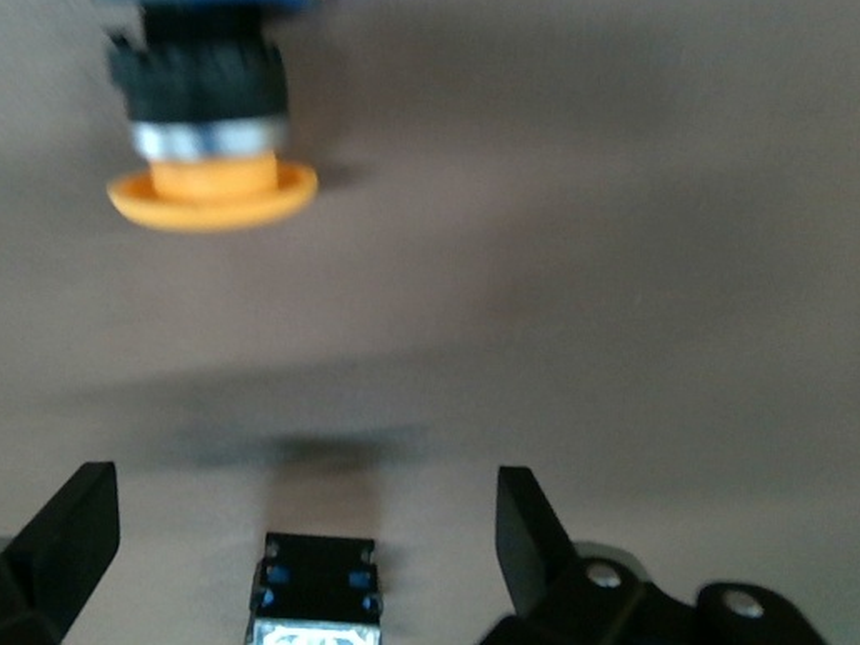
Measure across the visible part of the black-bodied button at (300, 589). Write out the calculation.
Actual size ≈ 3.3 cm
Endpoints: (252, 589), (379, 589)
Size in the image = 379 - 252 = 127 px
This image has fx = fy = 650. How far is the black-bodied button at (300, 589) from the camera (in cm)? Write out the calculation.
Distance from the camera = focal length * actual size / size in the image = 650 * 3.3 / 127 = 16.9 cm
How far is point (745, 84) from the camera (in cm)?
13.8
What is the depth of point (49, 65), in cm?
13.4
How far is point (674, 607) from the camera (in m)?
0.104
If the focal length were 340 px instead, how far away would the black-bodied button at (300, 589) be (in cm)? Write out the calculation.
Distance from the camera = focal length * actual size / size in the image = 340 * 3.3 / 127 = 8.8 cm
